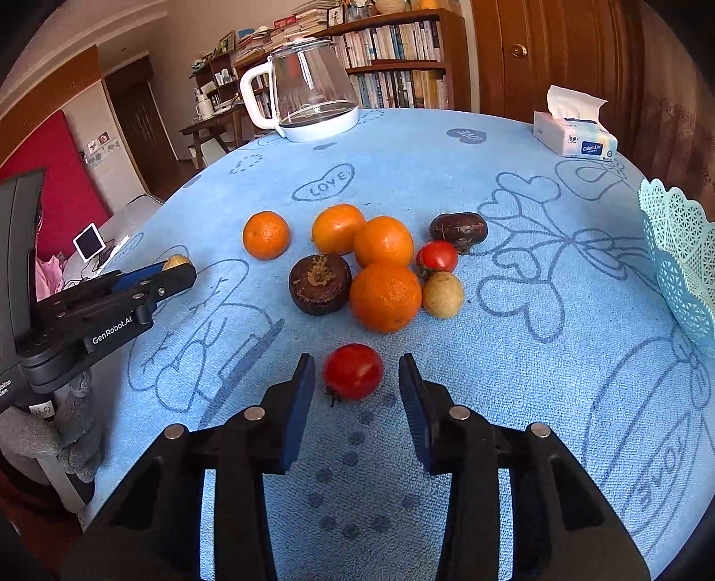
Q1. Is the red tomato at pixel (353,371) located more distant from the camera compared to the surface at (261,182)?
1. Yes
2. No
A1. 2

Q2. Is the surface at (319,279) located more distant from the camera compared to the surface at (313,486)?
1. No
2. Yes
A2. 2

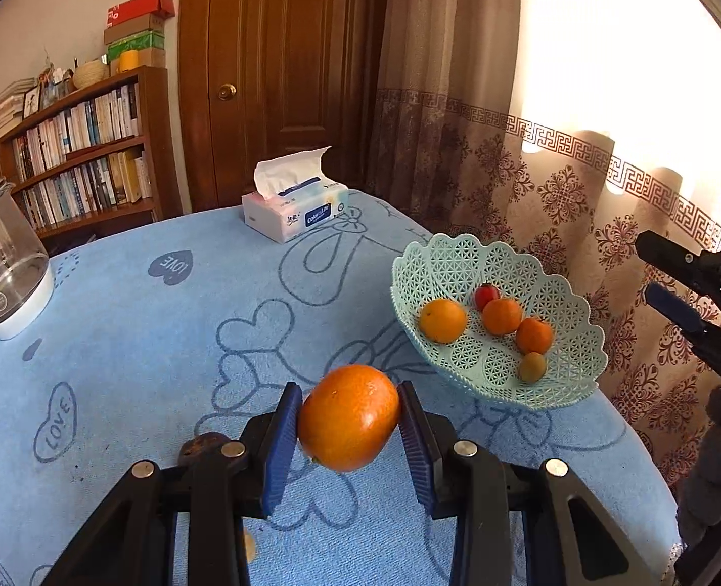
Q3. Is the surface at (236,179) located more distant from the camera compared to the tabletop at pixel (150,341)?
1. Yes
2. No
A3. 1

Q4. Is the orange at pixel (350,418) located more distant from the camera compared to the surface at (488,469)?
1. Yes
2. No
A4. 1

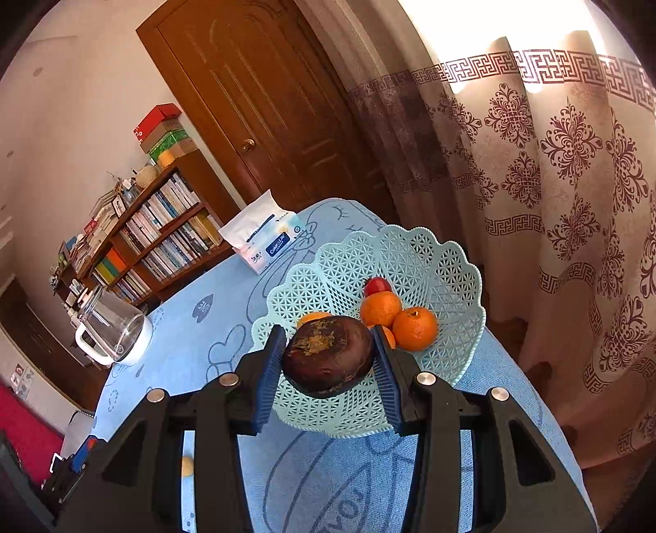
Q5. Is the dark purple fruit at pixel (328,356) located more distant from the camera compared to the lattice basket at pixel (446,262)?
1. Yes
2. No
A5. 2

Q6. Is the surface at (323,139) located more distant from the camera compared to the surface at (484,457)?
1. Yes
2. No
A6. 1

